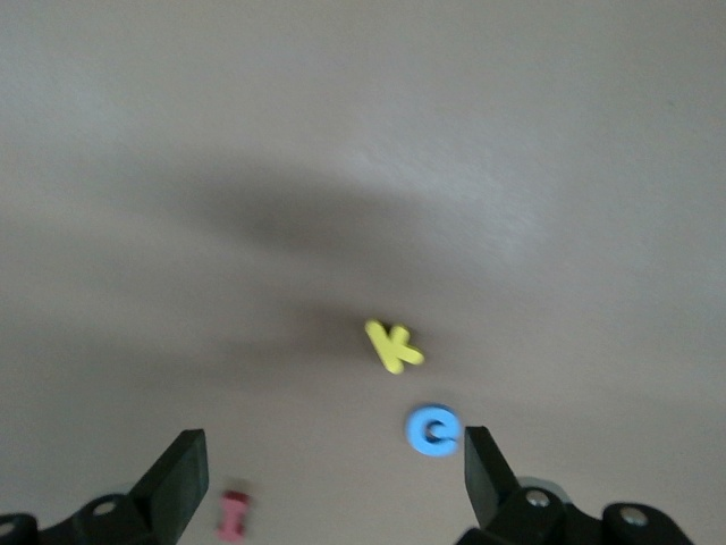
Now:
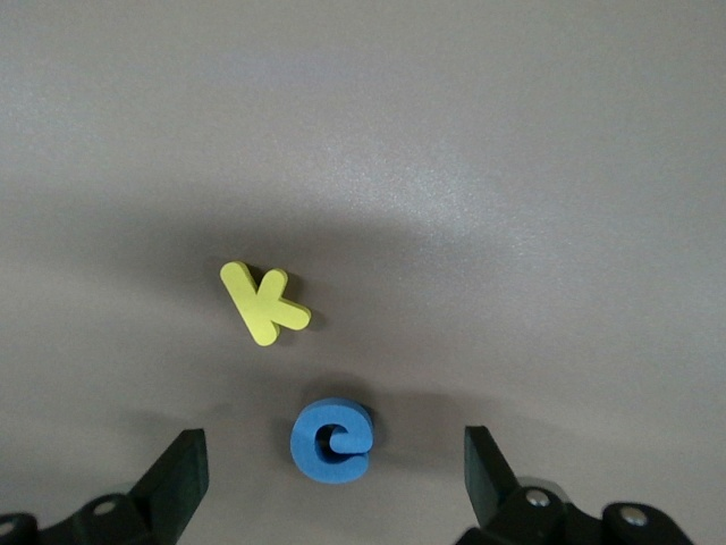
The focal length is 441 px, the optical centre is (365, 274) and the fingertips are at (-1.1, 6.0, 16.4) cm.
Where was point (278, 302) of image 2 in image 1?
[402, 346]
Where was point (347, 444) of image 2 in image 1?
[444, 432]
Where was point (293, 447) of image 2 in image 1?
[409, 434]
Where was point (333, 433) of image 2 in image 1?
[436, 426]
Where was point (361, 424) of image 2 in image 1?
[453, 421]
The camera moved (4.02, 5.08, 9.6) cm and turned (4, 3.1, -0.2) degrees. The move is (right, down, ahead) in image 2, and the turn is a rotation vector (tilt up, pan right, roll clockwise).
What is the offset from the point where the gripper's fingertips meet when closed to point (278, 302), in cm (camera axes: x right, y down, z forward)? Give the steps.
Same point in image 1: (402, 346)
Lens distortion: small
Without the rotation = (402, 346) rotated by (-4, -3.1, 0.2) degrees = (378, 378)
Disparity in x = 378 - 278 = 100 px
Pixels from centre = 378 - 365 = 13 px
Depth = (focal length * move right - pixels from centre * move ahead) / disparity = (441 * 4.02 - 13 * 9.6) / 100 = (1772.82 - 124.8) / 100 = 1648.02 / 100 = 16.5 cm
Right of the camera = (x - centre x) * depth / focal length = (278 - 365) * 16.5 / 441 = -3.3 cm
Down from the camera = (y - centre y) * depth / focal length = (302 - 274) * 16.5 / 441 = 1.0 cm
From the fingertips = (right, down, depth) - fingertips = (-3.3, 1.0, 16.5) - (-1.1, 6.0, 16.4) = (-2.2, -5.0, 0.1) cm
Is that point where the fingertips would close? no
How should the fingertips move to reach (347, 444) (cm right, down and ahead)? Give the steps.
Same point in image 1: (444, 432)
Lens distortion: small
Without the rotation = (444, 432) rotated by (-4, -3.1, 0.2) degrees = (421, 466)
Disparity in x = 421 - 347 = 74 px
Pixels from centre = 421 - 365 = 56 px
Depth = (focal length * move right - pixels from centre * move ahead) / disparity = (441 * 4.02 - 56 * 9.6) / 74 = (1772.82 - 537.6) / 74 = 1235.22 / 74 = 16.7 cm
Right of the camera = (x - centre x) * depth / focal length = (347 - 365) * 16.7 / 441 = -0.7 cm
Down from the camera = (y - centre y) * depth / focal length = (444 - 274) * 16.7 / 441 = 6.4 cm
From the fingertips = (right, down, depth) - fingertips = (-0.7, 6.4, 16.7) - (-1.1, 6.0, 16.4) = (0.4, 0.4, 0.3) cm
Is that point where the fingertips would close? yes
